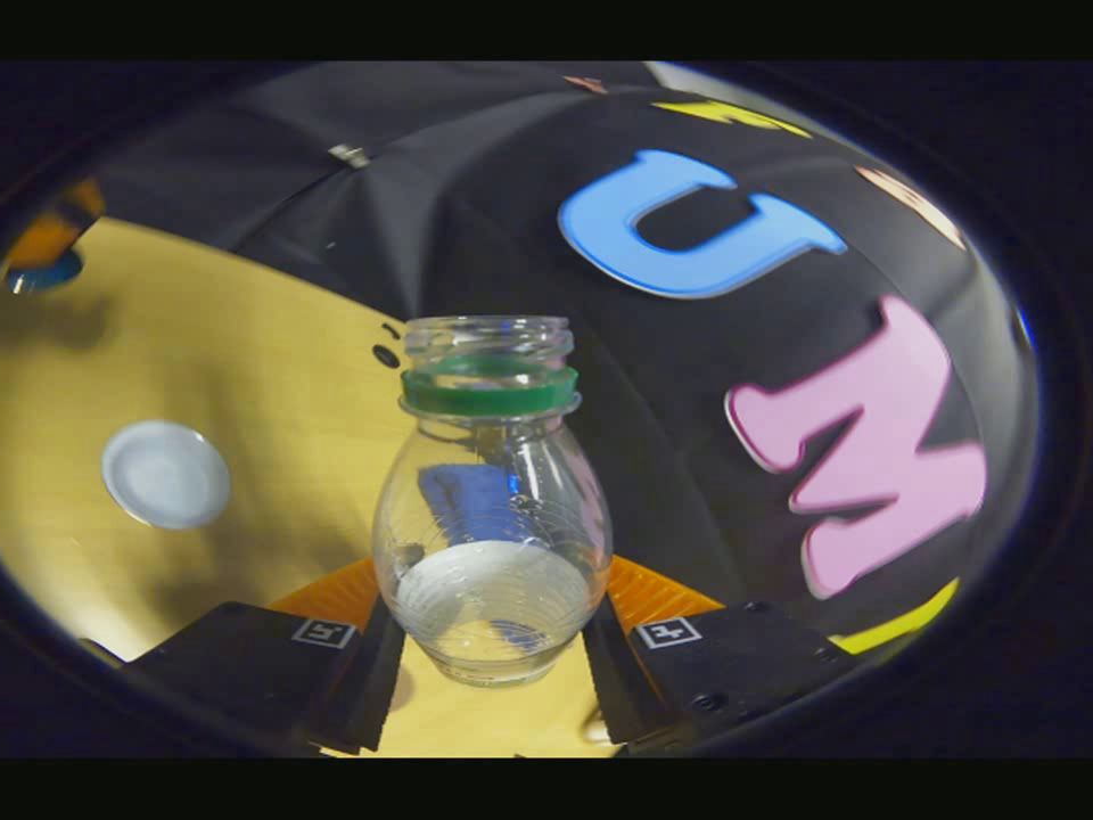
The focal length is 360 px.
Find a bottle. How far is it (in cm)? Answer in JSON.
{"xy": [494, 539], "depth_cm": 8.1}
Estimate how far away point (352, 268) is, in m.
0.508
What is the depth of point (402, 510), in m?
0.087
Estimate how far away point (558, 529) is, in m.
0.083
